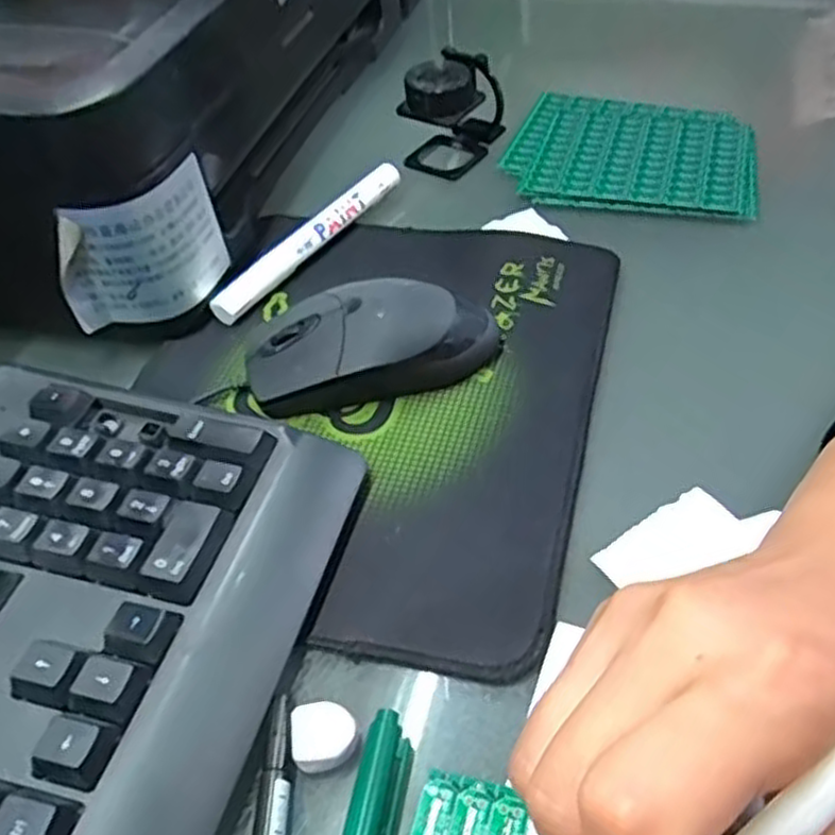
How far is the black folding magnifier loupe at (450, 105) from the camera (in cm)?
47.0
